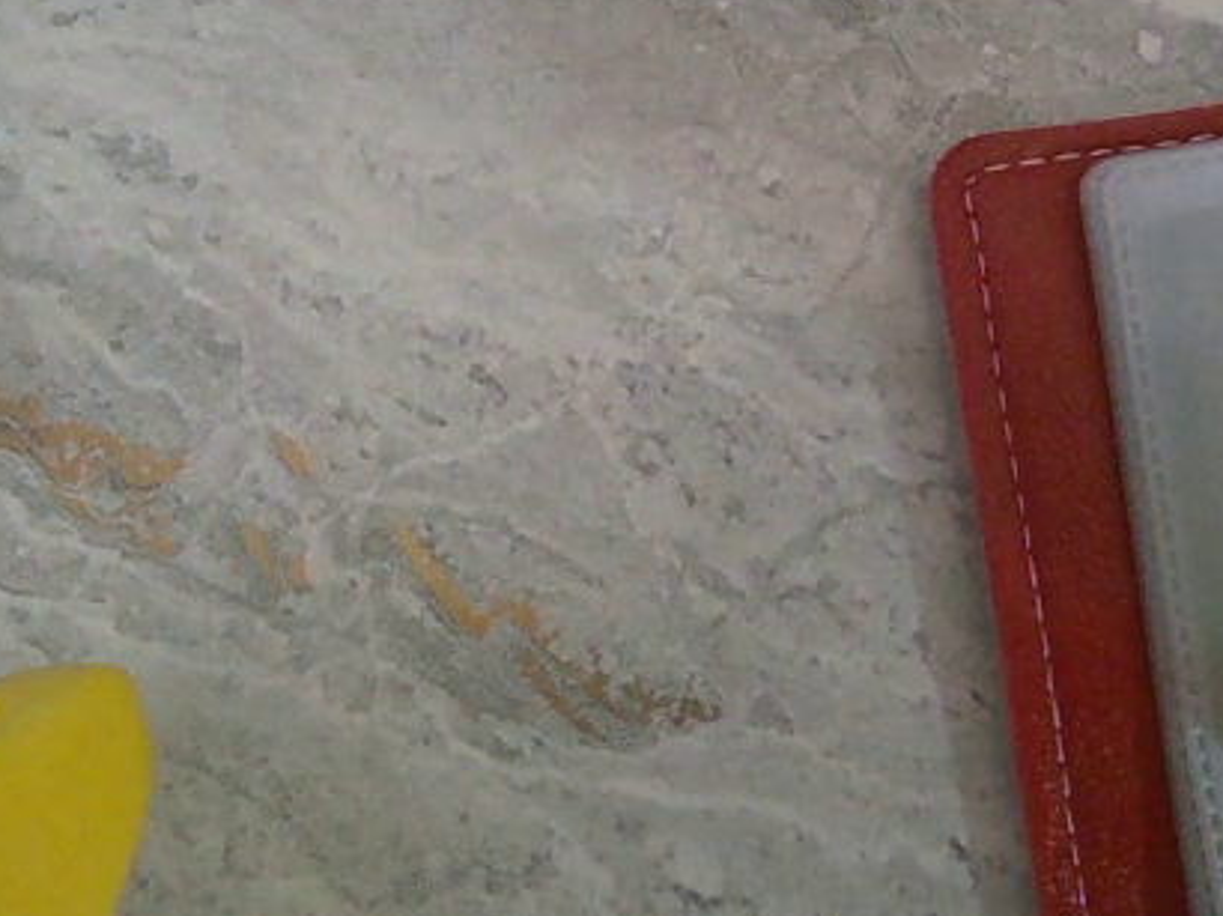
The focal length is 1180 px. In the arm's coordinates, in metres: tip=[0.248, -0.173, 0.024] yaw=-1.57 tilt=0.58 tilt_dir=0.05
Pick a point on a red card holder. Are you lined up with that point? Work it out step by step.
Red card holder: at (1006, 195)
Spot straight below the gripper: (732, 703)
Gap right in the picture ≈ 0.025 m
Gap up in the picture ≈ 0.046 m
Picture right, in the arm's axes = (cos(yaw), sin(yaw)) = (cos(-1.57), sin(-1.57)) = (0.001, -1.000)
Picture up, in the arm's axes = (-sin(yaw), cos(yaw)) = (1.000, 0.001)
Move = gap right × picture right + gap up × picture up = 0.025 × (0.001, -1.000) + 0.046 × (1.000, 0.001) = (0.046, -0.025) m
Target = tip + move = (0.248, -0.173) + (0.046, -0.025) = (0.294, -0.198) m
Length of the move = √(0.046² + (-0.025)²) = 0.052 m
Lined up (within 0.02 m)? 0.052 ≥ 0.02, so no
